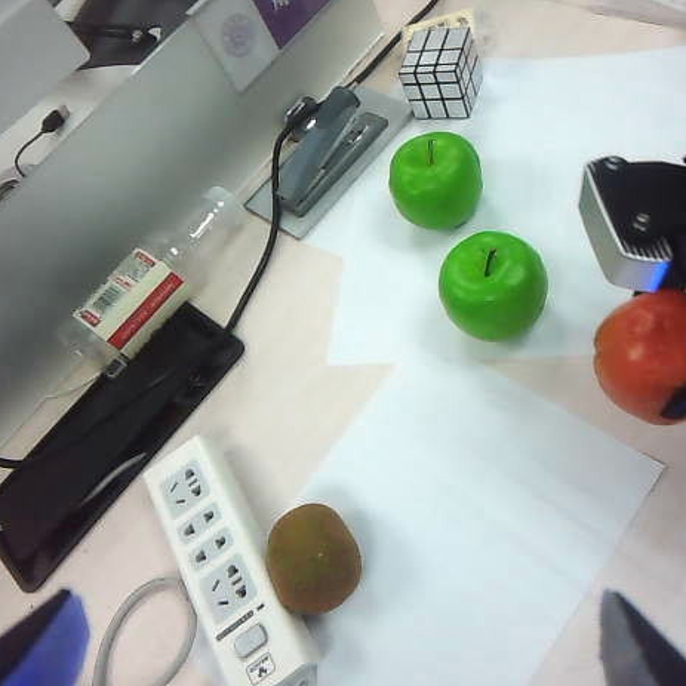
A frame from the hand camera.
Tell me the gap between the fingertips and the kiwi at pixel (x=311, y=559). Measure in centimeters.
36.2 cm in a straight line.
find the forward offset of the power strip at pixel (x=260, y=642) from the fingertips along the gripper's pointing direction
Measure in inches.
Around 8.6 in forward.
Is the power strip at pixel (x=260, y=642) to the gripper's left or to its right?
Easy: left.
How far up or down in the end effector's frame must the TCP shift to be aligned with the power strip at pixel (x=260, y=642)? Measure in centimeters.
It's 30.7 cm down.
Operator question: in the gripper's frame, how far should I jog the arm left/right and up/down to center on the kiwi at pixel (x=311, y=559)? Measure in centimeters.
It's 5.2 cm left and 26.1 cm down.
